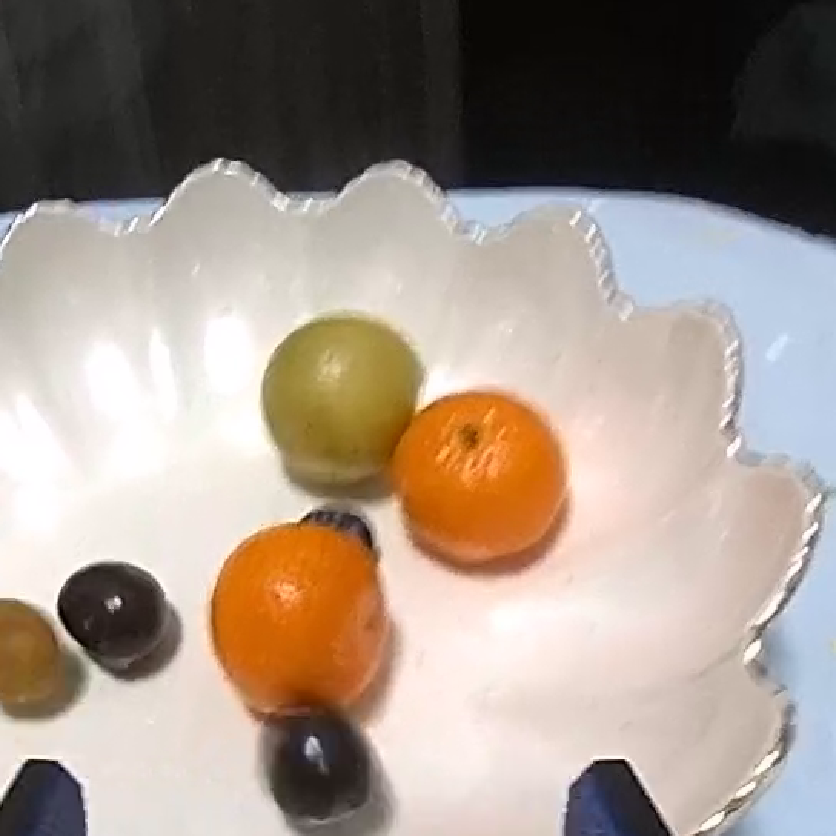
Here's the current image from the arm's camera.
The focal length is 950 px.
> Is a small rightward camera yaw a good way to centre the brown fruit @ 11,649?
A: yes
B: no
B: no
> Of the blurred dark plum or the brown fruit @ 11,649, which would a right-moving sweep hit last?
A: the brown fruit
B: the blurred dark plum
B: the blurred dark plum
